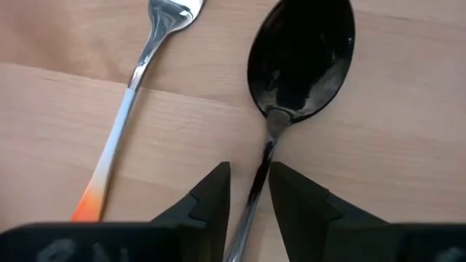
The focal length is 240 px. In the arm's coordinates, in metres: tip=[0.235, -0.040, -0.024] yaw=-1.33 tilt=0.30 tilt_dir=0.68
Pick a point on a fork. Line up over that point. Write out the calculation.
Fork: pixel (125, 109)
Where the gripper would land: (255, 171)
Gap right in the picture ≈ -0.059 m
Gap up in the picture ≈ 0.029 m
Picture right, in the arm's axes = (cos(yaw), sin(yaw)) = (cos(-1.33), sin(-1.33)) = (0.238, -0.971)
Picture up, in the arm's axes = (-sin(yaw), cos(yaw)) = (0.971, 0.238)
Move = gap right · picture right + gap up · picture up = -0.059 · (0.238, -0.971) + 0.029 · (0.971, 0.238) = (0.014, 0.064) m
Goal = tip + move = (0.235, -0.040) + (0.014, 0.064) = (0.249, 0.024) m
Distance to move = √(0.014² + 0.064²) = 0.066 m
Lined up before moving (within 0.02 m)? 0.066 ≥ 0.02, so no
